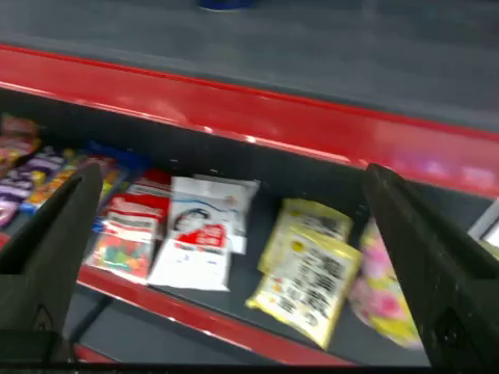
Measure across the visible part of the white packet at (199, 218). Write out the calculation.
Physical size ≈ 21.2 cm
Edges: (187, 286), (207, 181)
Apparent size = √((207 − 187)² + (286 − 181)²) = 107 px
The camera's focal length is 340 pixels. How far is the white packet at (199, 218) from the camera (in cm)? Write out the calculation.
Distance = focal length × physical size ÷ apparent size = 340 × 21.2 ÷ 107 = 67.4 cm
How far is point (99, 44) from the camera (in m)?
0.327
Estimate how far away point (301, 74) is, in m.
0.270
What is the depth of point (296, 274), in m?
0.590
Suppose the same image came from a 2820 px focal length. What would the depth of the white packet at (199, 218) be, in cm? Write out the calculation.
Distance = focal length × physical size ÷ apparent size = 2820 × 21.2 ÷ 107 = 558.7 cm
